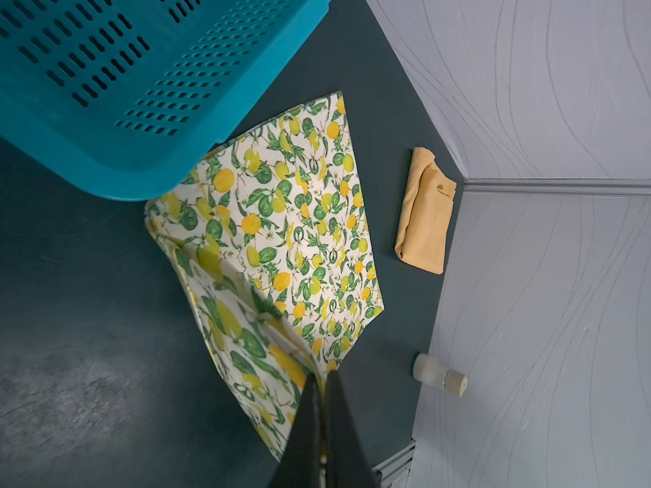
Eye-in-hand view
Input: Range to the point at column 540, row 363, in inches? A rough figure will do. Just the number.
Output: 25
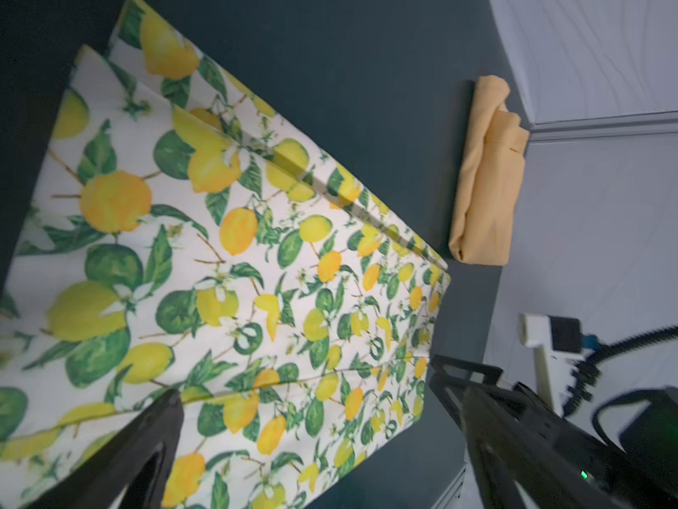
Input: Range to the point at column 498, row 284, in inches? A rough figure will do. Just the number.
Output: 23
